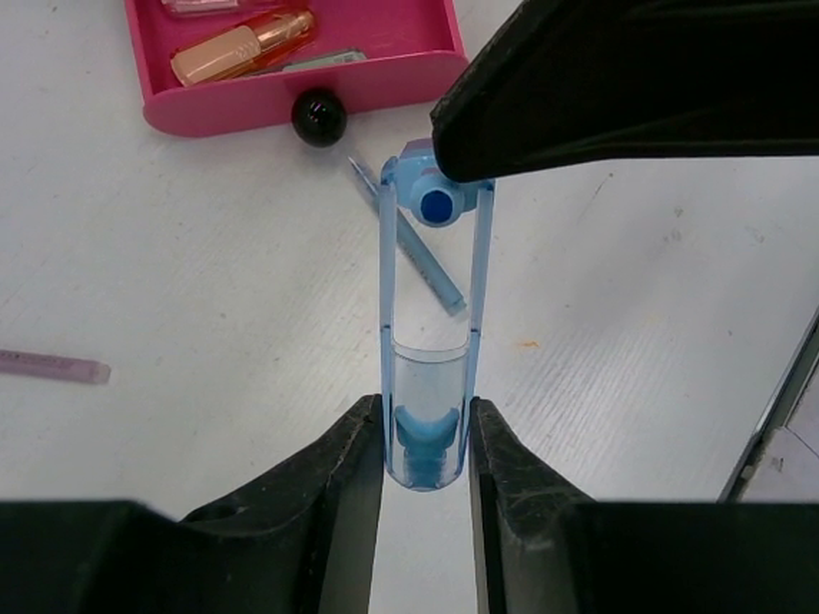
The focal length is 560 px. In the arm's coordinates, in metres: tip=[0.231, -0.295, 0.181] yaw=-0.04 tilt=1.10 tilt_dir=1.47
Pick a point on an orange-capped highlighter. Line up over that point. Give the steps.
Orange-capped highlighter: at (255, 43)
Going straight down, the gripper lands at: (427, 411)
Offset right in the picture: about -0.090 m
Offset up in the picture: about 0.220 m
Picture right, in the arm's axes = (cos(yaw), sin(yaw)) = (cos(-0.04), sin(-0.04)) = (0.999, -0.040)
Picture up, in the arm's axes = (-sin(yaw), cos(yaw)) = (0.040, 0.999)
Move = offset right * picture right + offset up * picture up = -0.090 * (0.999, -0.040) + 0.220 * (0.040, 0.999) = (-0.081, 0.223) m
Goal = tip + move = (0.231, -0.295) + (-0.081, 0.223) = (0.150, -0.072) m
Length of the move = sqrt((-0.081)^2 + 0.223^2) = 0.237 m
Lined up before moving (within 0.02 m)? 0.237 >= 0.02, so no
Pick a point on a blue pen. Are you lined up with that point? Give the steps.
Blue pen: at (411, 244)
Going straight down, the gripper lands at: (427, 411)
Offset right in the picture: about 0.002 m
Offset up in the picture: about 0.112 m
Picture right, in the arm's axes = (cos(yaw), sin(yaw)) = (cos(-0.04), sin(-0.04)) = (0.999, -0.040)
Picture up, in the arm's axes = (-sin(yaw), cos(yaw)) = (0.040, 0.999)
Move = offset right * picture right + offset up * picture up = 0.002 * (0.999, -0.040) + 0.112 * (0.040, 0.999) = (0.006, 0.112) m
Goal = tip + move = (0.231, -0.295) + (0.006, 0.112) = (0.237, -0.183) m
Length of the move = sqrt(0.006^2 + 0.112^2) = 0.112 m
Lined up (within 0.02 m)? 0.112 >= 0.02, so no
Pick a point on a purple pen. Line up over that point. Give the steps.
Purple pen: at (75, 372)
Going straight down, the gripper lands at: (427, 411)
Offset right in the picture: about -0.173 m
Offset up in the picture: about 0.034 m
Picture right, in the arm's axes = (cos(yaw), sin(yaw)) = (cos(-0.04), sin(-0.04)) = (0.999, -0.040)
Picture up, in the arm's axes = (-sin(yaw), cos(yaw)) = (0.040, 0.999)
Move = offset right * picture right + offset up * picture up = -0.173 * (0.999, -0.040) + 0.034 * (0.040, 0.999) = (-0.171, 0.041) m
Goal = tip + move = (0.231, -0.295) + (-0.171, 0.041) = (0.060, -0.254) m
Length of the move = sqrt((-0.171)^2 + 0.041^2) = 0.176 m
Lined up before moving (within 0.02 m)? 0.176 >= 0.02, so no
